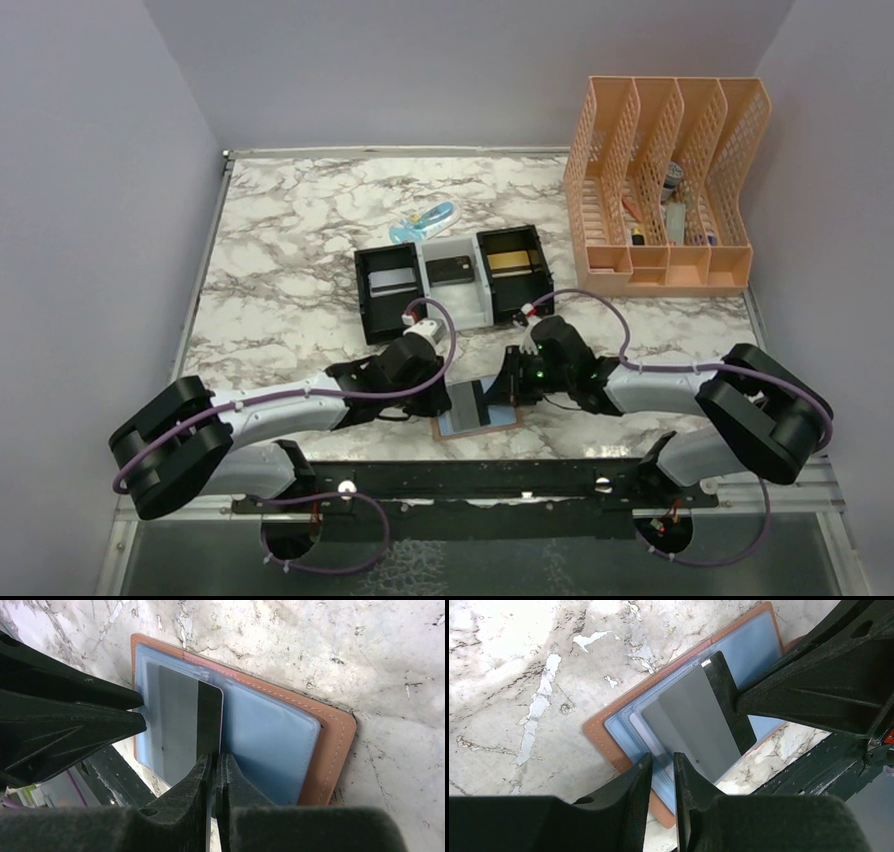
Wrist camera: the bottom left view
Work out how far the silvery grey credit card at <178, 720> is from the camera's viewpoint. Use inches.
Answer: 6.6 in
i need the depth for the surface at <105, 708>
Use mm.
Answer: 165 mm
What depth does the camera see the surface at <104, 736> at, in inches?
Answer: 6.8 in
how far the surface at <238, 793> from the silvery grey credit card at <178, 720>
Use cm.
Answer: 8.8 cm
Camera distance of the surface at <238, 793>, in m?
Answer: 0.088 m
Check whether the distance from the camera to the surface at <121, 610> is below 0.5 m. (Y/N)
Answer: Y
